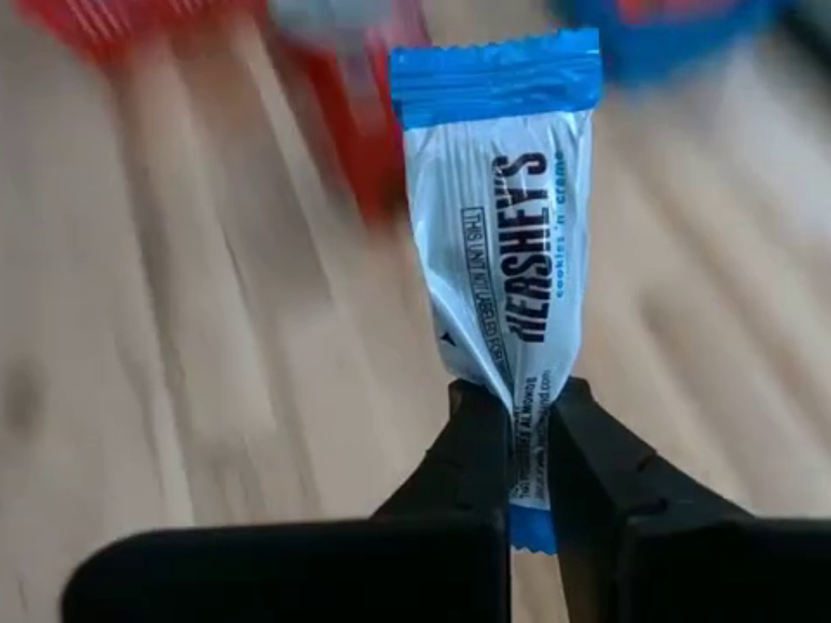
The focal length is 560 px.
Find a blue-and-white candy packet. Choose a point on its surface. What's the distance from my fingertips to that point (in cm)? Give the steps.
Where the fingertips would meet: pixel (540, 407), depth ≈ 10.9 cm
Blue-and-white candy packet: pixel (501, 225), depth ≈ 9.2 cm
Forward = object depth - fingertip depth = 9.2 - 10.9 = -1.7 cm
Right of the fingertips ≈ -0.8 cm
Down from the fingertips ≈ -3.3 cm
Distance = √(forward² + right² + down²) = √((-1.7)² + (-0.8)² + (-3.3)²) = 3.8 cm
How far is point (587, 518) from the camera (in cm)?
7.1
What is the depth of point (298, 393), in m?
0.26
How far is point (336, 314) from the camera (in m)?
0.28
